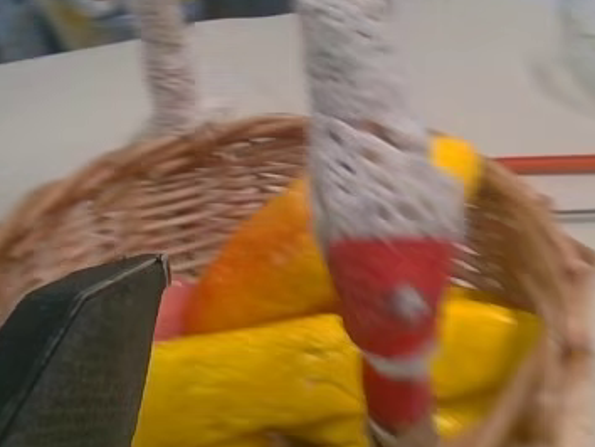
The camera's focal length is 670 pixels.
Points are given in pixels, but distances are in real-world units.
> Between the spot at pixel (352, 222) and the spot at pixel (160, 136), what's the distance?
Just about 18.3 centimetres.
> For the log: distance between the spot at pixel (370, 89) and the spot at pixel (347, 165)?
Straight line: 1.2 centimetres.
> Give me the range from the camera to the spot at pixel (212, 316).
About 23.2 centimetres from the camera.
> camera distance: the spot at pixel (347, 165) less than the spot at pixel (160, 136)? Reply YES or NO.
YES.
> Estimate how far from the lens the spot at pixel (384, 414) is.
Somewhere near 10.7 centimetres.
> Which is nearest the camera out of the spot at pixel (464, 155) and the spot at pixel (370, 89)?
Pretty sure it's the spot at pixel (370, 89).
